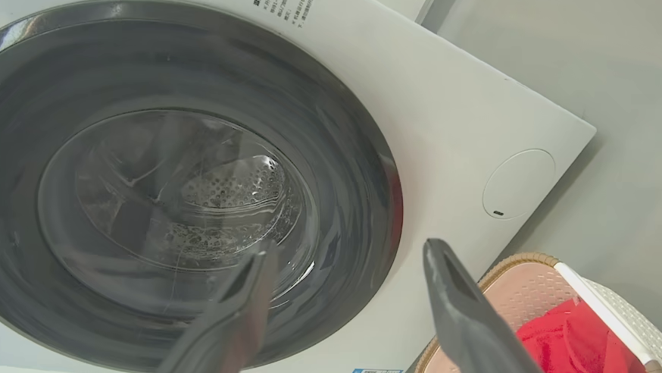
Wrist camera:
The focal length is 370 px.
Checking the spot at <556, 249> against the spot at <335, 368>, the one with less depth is the spot at <556, 249>.
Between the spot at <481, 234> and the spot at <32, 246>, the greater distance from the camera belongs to the spot at <481, 234>.
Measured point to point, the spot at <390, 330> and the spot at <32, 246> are 49.0 cm apart.
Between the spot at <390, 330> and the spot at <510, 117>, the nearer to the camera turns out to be the spot at <510, 117>.
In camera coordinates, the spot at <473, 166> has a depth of 47.7 cm.
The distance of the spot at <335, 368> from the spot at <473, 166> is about 41.4 cm.
